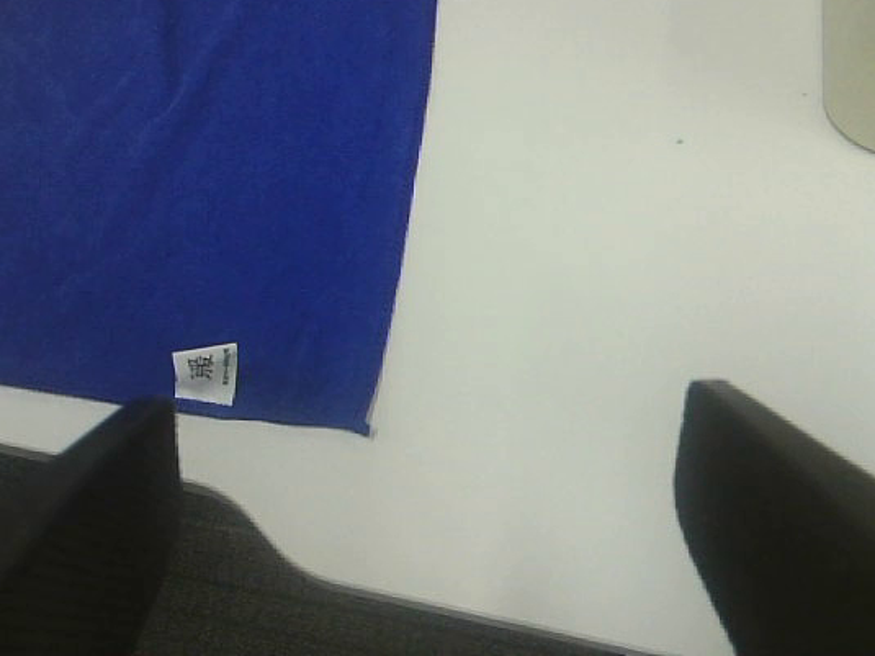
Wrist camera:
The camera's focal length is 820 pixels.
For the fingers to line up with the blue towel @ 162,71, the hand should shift 13.3 centimetres left.
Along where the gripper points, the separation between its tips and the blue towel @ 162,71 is 35.4 centimetres.
